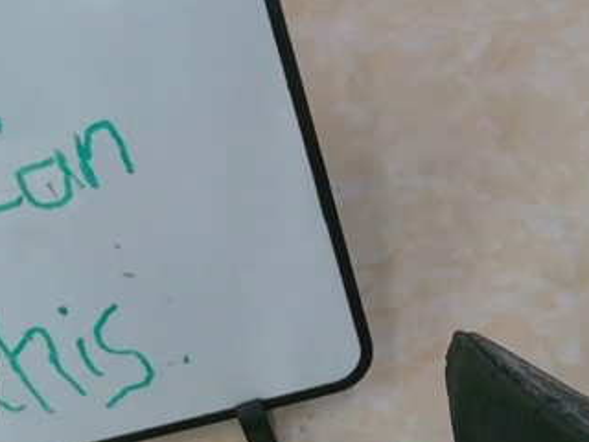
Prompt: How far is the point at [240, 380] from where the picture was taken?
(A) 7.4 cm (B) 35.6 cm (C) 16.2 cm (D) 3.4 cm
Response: B

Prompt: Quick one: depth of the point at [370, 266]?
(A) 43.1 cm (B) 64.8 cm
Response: A

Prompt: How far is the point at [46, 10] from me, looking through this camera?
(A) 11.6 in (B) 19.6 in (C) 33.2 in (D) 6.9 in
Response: A

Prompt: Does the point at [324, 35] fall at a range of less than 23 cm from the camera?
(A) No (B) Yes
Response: A

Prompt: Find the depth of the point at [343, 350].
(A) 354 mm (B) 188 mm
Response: A

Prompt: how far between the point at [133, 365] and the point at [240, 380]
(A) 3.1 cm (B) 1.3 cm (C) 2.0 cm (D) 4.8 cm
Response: D

